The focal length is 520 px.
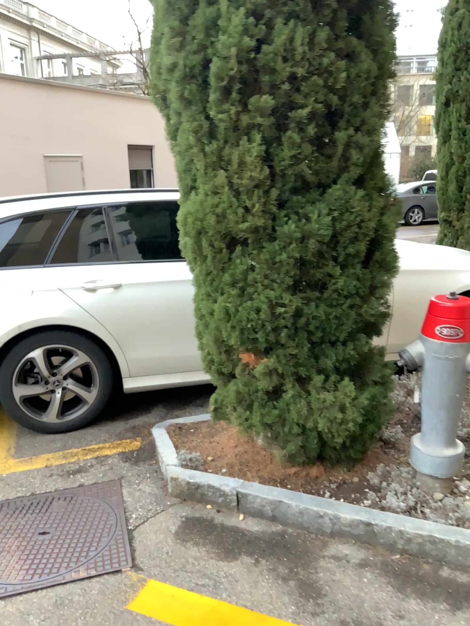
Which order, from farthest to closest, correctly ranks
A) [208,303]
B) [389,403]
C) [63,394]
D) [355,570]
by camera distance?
1. [63,394]
2. [389,403]
3. [208,303]
4. [355,570]

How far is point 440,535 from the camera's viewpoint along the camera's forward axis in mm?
1931

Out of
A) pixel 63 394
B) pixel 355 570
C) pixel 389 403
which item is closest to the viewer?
pixel 355 570

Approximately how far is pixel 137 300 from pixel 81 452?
0.93 m

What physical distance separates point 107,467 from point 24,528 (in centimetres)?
57

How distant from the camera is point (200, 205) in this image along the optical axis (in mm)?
2100

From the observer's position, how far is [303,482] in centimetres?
243

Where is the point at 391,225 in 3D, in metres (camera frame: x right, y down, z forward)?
(0.69, -0.35, 2.29)

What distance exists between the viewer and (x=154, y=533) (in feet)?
7.19

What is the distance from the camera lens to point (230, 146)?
6.56 feet

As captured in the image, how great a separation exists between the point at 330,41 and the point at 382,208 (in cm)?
69

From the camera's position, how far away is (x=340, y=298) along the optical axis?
220 centimetres

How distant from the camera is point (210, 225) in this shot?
2.10 metres

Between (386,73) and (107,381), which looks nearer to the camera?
(386,73)

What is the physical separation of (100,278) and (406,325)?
6.77 ft

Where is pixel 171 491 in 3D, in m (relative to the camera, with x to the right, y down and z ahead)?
(-0.30, 0.88, 2.48)

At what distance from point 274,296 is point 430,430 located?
0.91 metres

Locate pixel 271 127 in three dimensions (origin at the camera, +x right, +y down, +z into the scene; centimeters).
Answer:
(14, -68, 199)

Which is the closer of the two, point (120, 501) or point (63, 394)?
point (120, 501)

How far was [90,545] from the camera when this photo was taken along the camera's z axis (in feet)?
6.99

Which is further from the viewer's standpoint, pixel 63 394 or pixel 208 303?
pixel 63 394

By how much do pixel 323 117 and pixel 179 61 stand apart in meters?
0.59

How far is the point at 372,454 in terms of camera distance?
273 centimetres
